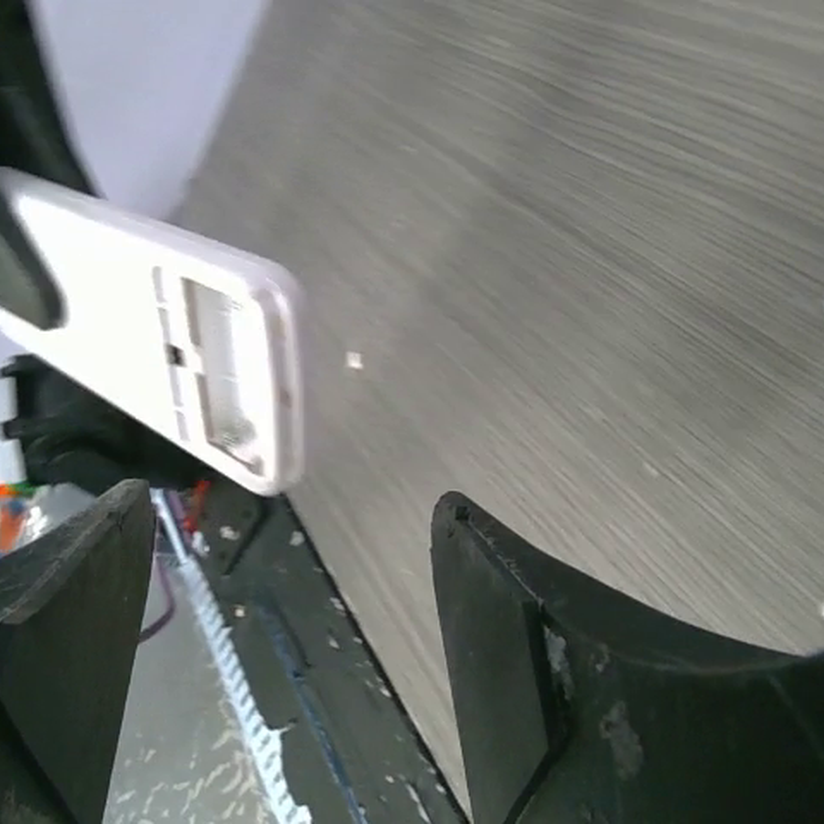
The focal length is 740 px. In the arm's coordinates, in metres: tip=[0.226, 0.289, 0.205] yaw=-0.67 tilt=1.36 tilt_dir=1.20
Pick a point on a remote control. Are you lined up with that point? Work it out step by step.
Remote control: pixel (148, 318)
Going straight down, the gripper lands at: (735, 567)
Error right in the image ≈ -0.023 m
Error up in the image ≈ 0.042 m
Image right, in the arm's axes = (cos(yaw), sin(yaw)) = (cos(-0.67), sin(-0.67)) = (0.784, -0.621)
Image up, in the arm's axes = (-sin(yaw), cos(yaw)) = (0.621, 0.784)
Move = error right × image right + error up × image up = -0.023 × (0.784, -0.621) + 0.042 × (0.621, 0.784) = (0.008, 0.047) m
New position = tip + move = (0.226, 0.289) + (0.008, 0.047) = (0.234, 0.336) m
Distance to move = √(0.008² + 0.047²) = 0.048 m
Lined up (within 0.02 m)? 0.048 ≥ 0.02, so no
